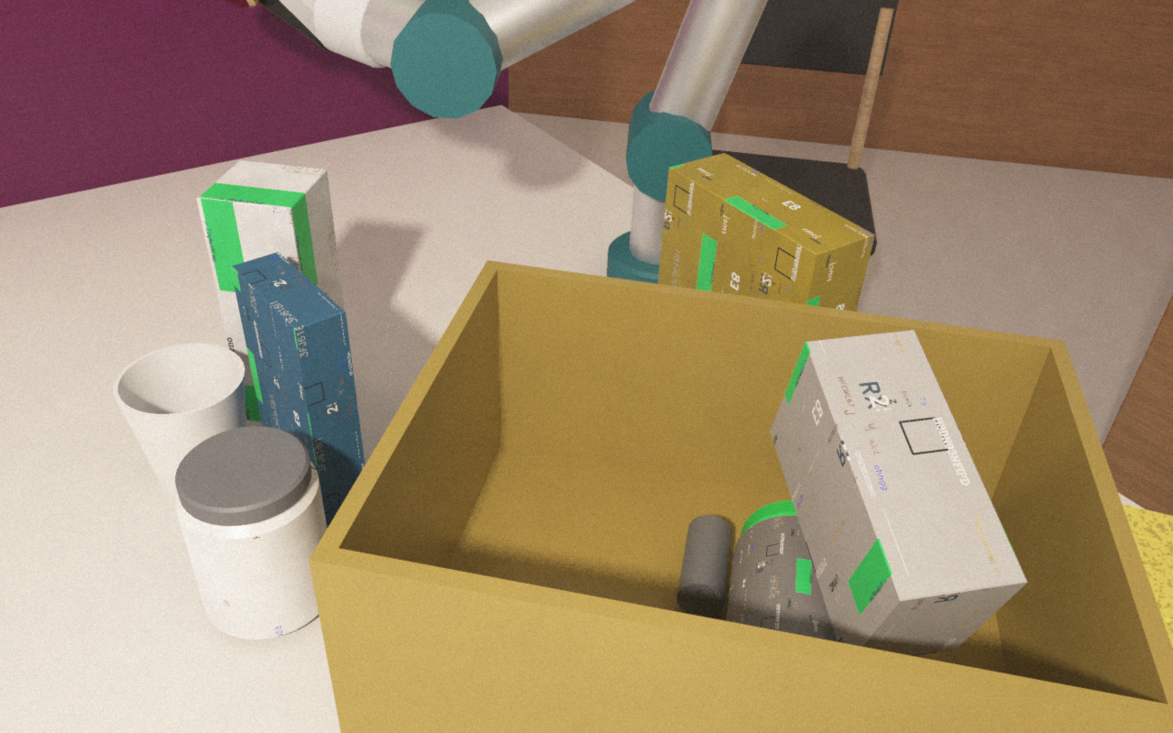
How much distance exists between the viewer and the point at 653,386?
0.72 metres

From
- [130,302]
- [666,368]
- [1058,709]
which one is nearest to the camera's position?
[1058,709]

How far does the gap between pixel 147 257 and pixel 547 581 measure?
61.7 cm

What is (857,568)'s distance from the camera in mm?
503

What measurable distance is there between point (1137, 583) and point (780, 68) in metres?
3.19

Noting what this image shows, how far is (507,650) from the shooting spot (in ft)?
1.54

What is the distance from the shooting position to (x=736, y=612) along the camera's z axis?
1.911 ft

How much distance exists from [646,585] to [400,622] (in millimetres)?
242

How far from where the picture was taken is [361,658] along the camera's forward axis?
49.9 centimetres

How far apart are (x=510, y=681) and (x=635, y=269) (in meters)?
0.56

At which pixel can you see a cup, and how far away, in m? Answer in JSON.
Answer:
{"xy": [178, 392], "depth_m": 0.749}

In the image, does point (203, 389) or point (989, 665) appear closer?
point (989, 665)

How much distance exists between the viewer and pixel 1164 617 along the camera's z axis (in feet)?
2.08

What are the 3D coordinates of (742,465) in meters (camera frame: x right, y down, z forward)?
(0.121, 0.077, 0.749)

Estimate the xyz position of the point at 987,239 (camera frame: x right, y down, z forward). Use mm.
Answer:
(1235, -391, 2974)

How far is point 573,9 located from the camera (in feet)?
2.49

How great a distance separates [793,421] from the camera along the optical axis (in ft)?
1.89

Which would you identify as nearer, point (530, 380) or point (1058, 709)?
point (1058, 709)
